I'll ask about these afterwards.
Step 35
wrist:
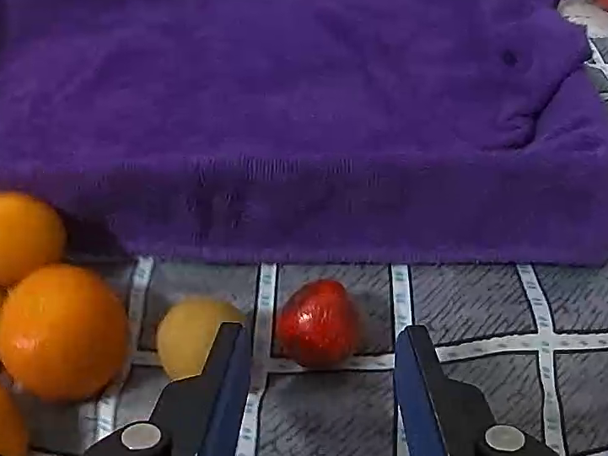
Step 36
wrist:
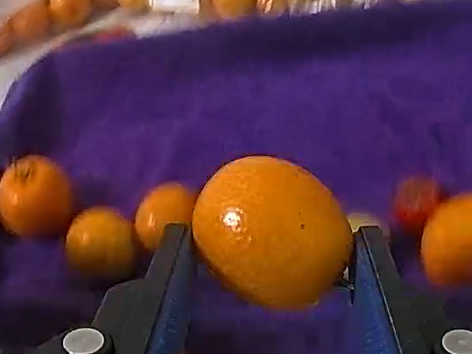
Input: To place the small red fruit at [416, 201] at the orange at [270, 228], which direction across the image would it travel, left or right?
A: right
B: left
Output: B
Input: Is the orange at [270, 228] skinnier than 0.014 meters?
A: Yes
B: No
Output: B
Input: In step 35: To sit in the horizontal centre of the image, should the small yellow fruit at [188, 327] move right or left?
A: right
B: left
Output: A
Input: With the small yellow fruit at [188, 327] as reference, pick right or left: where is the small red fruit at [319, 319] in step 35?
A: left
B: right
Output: B
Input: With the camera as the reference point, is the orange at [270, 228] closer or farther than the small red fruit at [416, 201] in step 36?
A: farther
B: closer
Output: B
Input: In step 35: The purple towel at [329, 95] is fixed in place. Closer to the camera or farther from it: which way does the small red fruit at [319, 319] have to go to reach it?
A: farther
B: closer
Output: A
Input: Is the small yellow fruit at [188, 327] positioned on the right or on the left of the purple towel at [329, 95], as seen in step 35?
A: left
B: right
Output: A
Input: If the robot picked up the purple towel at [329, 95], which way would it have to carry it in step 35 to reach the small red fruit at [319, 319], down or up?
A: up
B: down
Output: B
